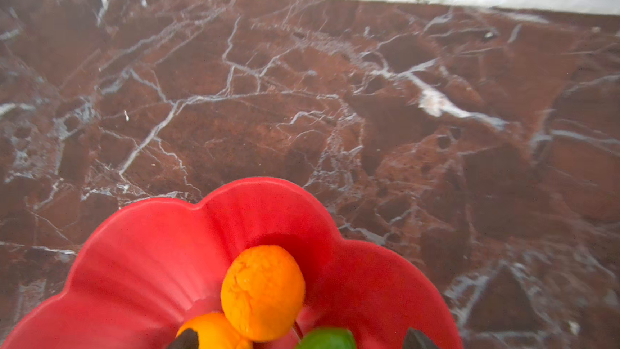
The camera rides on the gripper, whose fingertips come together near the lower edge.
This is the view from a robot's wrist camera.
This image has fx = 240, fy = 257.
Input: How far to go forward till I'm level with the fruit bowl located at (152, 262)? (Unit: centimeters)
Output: About 6.4 cm, forward only.
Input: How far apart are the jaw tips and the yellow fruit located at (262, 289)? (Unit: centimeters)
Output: The fingertips are 4.2 cm from the yellow fruit located at (262, 289).
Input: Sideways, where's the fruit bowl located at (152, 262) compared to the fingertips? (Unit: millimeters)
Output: Maybe 92 mm left.
